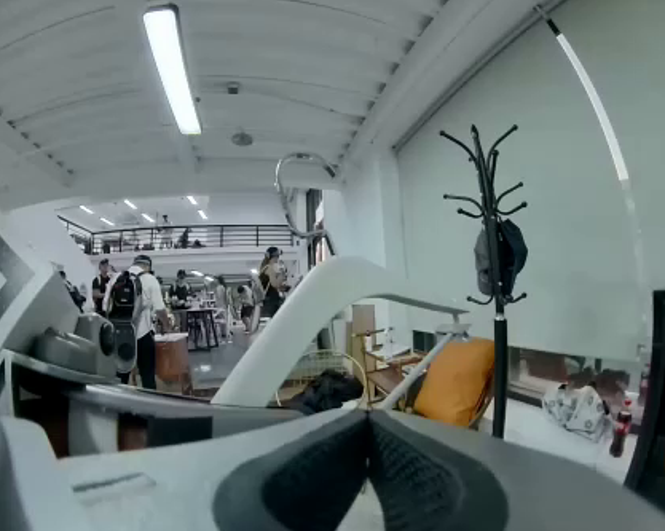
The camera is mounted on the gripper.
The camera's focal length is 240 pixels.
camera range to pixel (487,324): 1.25 meters
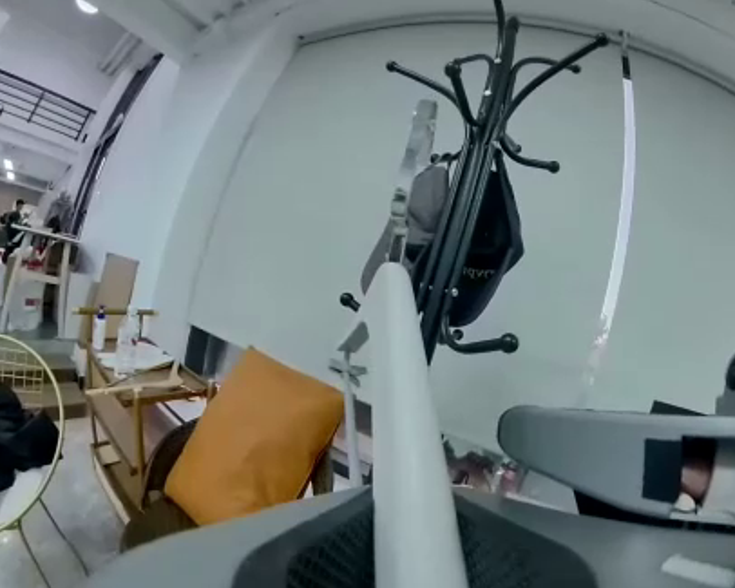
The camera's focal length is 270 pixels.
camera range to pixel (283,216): 1.22 meters
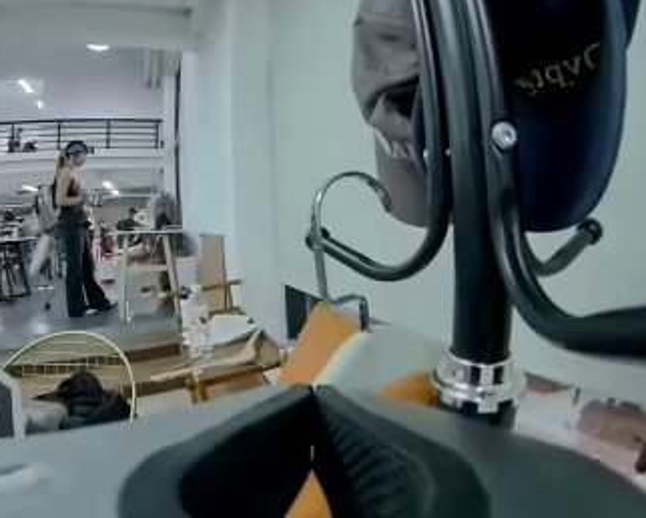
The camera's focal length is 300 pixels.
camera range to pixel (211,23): 1.72 meters
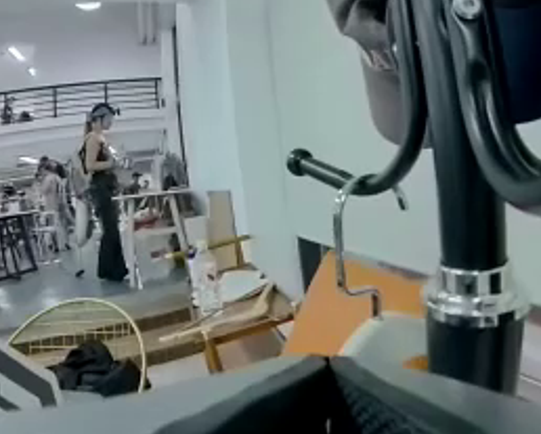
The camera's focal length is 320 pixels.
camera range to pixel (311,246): 1.67 meters
